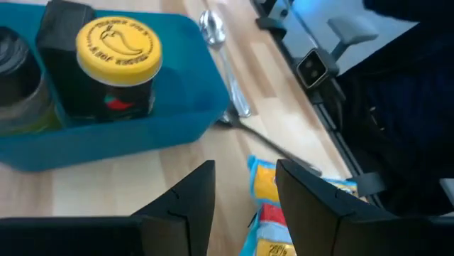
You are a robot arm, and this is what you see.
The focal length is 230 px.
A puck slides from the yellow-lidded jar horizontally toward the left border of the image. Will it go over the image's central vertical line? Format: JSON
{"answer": "no"}
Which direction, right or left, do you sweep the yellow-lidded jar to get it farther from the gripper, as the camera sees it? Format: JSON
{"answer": "left"}
